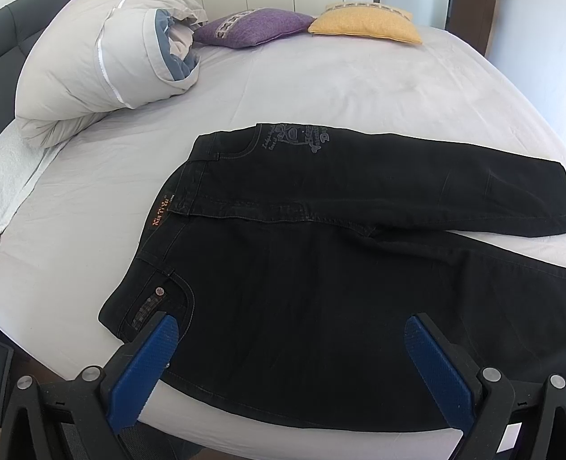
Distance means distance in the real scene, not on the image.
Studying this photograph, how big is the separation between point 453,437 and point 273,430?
19.6cm

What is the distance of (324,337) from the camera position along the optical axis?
0.842 ft

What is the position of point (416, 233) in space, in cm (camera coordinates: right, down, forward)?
(16.3, 0.4, 31.1)

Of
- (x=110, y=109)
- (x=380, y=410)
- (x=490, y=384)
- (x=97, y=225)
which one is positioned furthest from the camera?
(x=110, y=109)

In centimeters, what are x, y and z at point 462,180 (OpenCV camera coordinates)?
(27.0, -7.6, 35.2)

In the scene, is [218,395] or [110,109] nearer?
[218,395]

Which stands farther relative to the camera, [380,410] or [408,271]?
[408,271]

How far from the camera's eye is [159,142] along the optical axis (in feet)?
1.738

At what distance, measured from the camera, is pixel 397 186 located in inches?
14.17

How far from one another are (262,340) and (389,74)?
718mm

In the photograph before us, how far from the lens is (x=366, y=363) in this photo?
23.7 centimetres

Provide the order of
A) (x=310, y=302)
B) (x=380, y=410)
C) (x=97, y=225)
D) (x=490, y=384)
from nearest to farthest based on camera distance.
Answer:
(x=490, y=384), (x=380, y=410), (x=310, y=302), (x=97, y=225)

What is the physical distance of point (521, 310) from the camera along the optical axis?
0.749 ft

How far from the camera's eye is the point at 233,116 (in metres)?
0.550

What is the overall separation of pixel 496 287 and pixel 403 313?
130 mm

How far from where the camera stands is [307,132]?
440 millimetres

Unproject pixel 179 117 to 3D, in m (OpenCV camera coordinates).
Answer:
(-0.245, -0.265, 0.583)

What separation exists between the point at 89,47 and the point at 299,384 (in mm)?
732

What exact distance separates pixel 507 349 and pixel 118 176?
0.685 meters

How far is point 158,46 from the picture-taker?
1.468ft

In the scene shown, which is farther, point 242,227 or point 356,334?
point 242,227

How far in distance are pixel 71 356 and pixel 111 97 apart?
0.565 m

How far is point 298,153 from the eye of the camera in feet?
1.356
